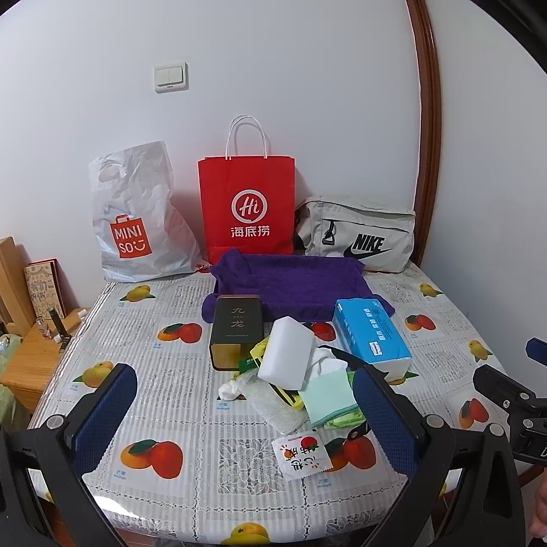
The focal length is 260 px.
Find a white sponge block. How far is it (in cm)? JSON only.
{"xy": [286, 359], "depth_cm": 29.9}
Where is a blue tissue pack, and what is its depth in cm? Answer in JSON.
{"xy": [367, 333], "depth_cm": 37.1}
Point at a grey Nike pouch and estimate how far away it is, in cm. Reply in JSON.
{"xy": [370, 232], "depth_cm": 60.8}
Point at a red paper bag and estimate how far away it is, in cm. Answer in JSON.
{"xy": [246, 192], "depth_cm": 57.9}
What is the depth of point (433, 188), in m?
0.65
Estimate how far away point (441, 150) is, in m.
0.57
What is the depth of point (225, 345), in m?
0.36
